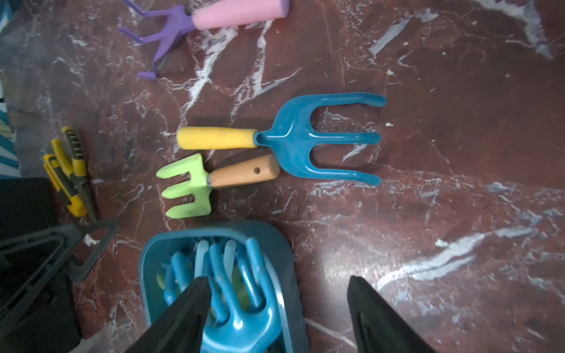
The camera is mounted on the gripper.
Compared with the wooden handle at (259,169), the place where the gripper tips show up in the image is lower.
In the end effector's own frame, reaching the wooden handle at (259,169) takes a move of 1.8 cm to the left, 0.6 cm up and 11.0 cm forward.
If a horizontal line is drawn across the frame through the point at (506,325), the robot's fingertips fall above it.
